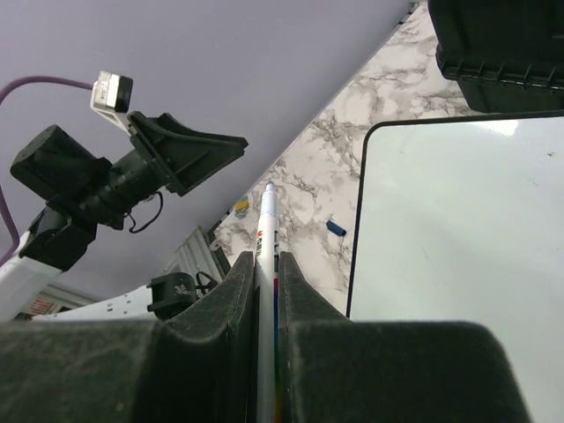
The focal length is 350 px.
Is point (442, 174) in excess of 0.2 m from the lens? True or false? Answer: true
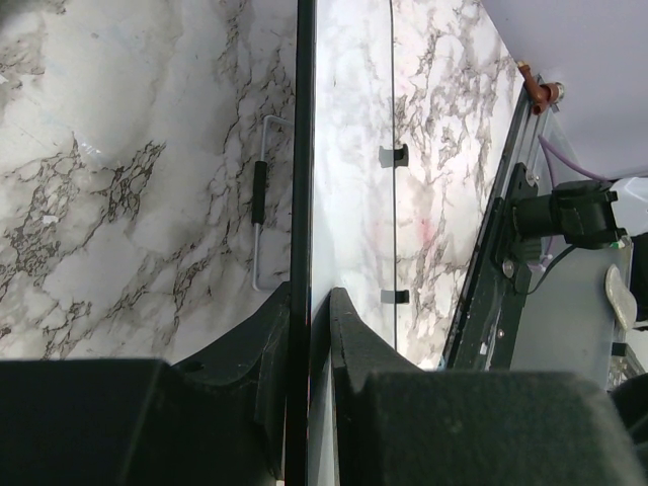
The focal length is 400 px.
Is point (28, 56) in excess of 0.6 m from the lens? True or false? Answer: false
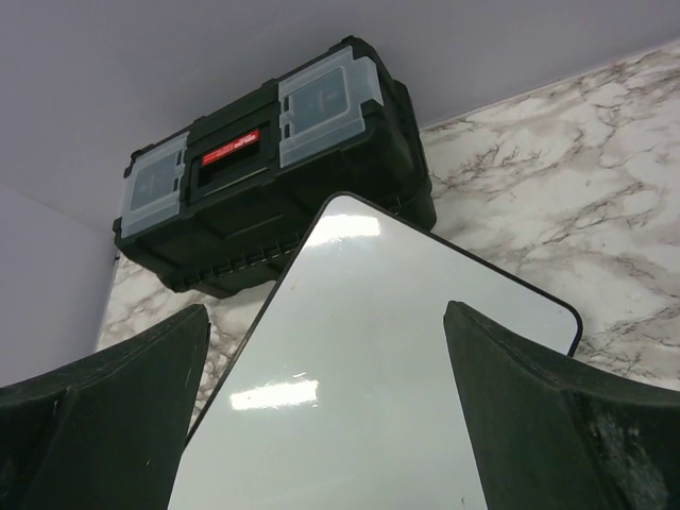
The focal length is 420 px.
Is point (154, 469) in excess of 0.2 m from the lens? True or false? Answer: false
